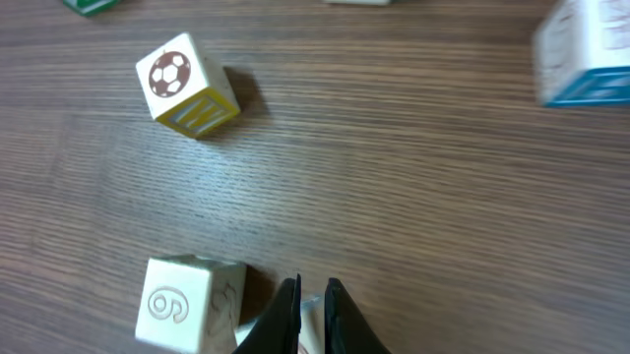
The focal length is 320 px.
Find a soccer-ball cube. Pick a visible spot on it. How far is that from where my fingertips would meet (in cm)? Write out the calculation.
Where the fingertips would meet: pixel (311, 293), depth ≈ 9.5 cm
Soccer-ball cube: pixel (187, 84), depth ≈ 13.3 cm
Forward = object depth − fingertip depth = 13.3 − 9.5 = 3.8 cm
Right of the fingertips ≈ -5.2 cm
Down from the fingertips ≈ -7.3 cm
Straight-line distance = √(forward² + right² + down²) = √(3.8² + (-5.2)² + (-7.3)²) = 9.7 cm
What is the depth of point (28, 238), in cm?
18.0
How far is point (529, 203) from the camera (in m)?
0.120
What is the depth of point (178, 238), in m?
0.155
